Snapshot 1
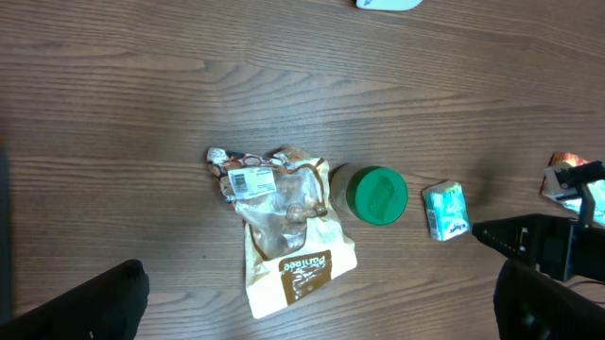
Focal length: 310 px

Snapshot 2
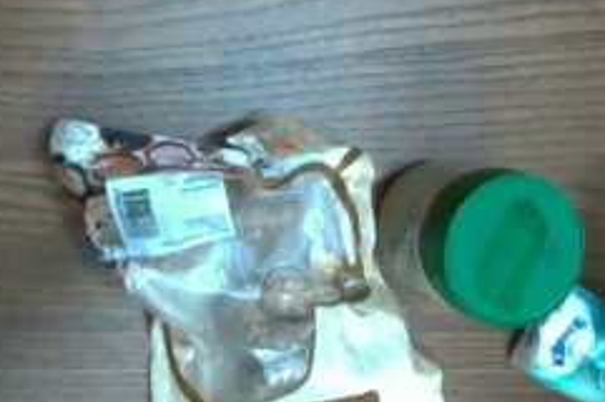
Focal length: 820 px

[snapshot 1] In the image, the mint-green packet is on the right.
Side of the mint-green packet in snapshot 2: right.
